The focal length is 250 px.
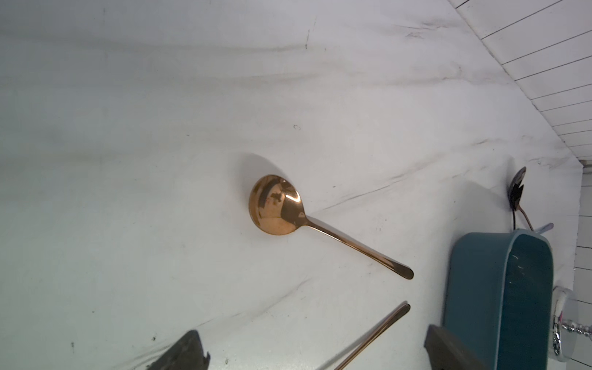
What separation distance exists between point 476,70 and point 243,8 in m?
0.350

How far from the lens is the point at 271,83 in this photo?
19.6 centimetres

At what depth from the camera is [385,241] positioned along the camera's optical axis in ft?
0.829

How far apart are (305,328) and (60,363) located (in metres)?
0.152

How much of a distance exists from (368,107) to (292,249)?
15.0cm

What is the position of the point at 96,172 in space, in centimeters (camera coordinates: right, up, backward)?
(-10.9, 0.6, -14.3)

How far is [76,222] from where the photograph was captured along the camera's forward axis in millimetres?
138

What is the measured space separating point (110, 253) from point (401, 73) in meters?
0.298

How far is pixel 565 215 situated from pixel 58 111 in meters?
0.899

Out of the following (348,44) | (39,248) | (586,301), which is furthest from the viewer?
(586,301)

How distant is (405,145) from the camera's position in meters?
0.272

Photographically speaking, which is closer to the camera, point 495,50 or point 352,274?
point 352,274

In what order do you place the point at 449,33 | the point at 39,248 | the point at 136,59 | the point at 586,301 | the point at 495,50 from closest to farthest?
the point at 39,248 < the point at 136,59 < the point at 449,33 < the point at 495,50 < the point at 586,301

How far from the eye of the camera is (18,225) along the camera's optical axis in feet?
0.419

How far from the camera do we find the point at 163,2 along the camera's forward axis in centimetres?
16.3

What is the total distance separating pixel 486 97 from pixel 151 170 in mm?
452

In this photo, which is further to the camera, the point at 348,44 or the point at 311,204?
the point at 348,44

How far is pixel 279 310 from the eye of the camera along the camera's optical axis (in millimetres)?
192

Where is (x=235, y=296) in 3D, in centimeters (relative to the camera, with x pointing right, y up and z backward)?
(-4.3, -7.6, -17.6)

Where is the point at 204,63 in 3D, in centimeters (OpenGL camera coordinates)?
(-6.0, 7.5, -17.2)

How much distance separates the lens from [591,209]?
600 mm

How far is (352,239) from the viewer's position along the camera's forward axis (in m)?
0.230

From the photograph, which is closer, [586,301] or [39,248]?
[39,248]
